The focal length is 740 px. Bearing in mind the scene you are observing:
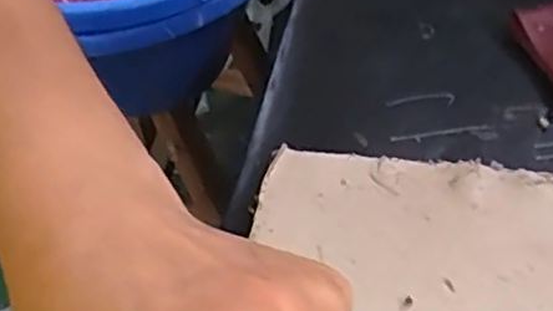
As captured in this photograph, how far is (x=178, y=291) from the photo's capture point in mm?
162

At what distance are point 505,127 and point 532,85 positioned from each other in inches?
1.14

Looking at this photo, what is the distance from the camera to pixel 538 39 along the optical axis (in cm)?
35.3

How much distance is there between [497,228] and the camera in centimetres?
26.4

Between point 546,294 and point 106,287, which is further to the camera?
point 546,294

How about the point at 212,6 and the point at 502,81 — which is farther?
the point at 212,6

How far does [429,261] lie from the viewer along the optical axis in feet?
0.85

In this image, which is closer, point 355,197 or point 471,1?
point 355,197

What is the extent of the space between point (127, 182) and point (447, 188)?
12.9cm

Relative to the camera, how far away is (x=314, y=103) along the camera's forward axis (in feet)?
1.39

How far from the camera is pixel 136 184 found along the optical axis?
0.21m

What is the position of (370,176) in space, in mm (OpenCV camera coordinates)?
(37, 8, 285)

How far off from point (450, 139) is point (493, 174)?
0.172ft

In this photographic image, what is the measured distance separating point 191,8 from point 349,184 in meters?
0.22

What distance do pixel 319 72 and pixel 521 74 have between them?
0.382 feet

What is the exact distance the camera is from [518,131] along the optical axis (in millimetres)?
328

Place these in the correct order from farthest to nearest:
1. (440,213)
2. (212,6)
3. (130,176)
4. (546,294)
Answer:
(212,6) → (440,213) → (546,294) → (130,176)

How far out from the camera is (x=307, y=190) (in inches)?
11.14

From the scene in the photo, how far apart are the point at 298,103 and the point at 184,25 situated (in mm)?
95

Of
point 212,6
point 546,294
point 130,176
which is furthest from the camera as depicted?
point 212,6

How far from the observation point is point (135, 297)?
6.41 inches

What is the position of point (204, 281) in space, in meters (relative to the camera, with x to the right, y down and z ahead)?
(-0.016, 0.028, 0.164)

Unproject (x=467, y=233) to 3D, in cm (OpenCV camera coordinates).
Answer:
(7.0, 2.8, 26.4)
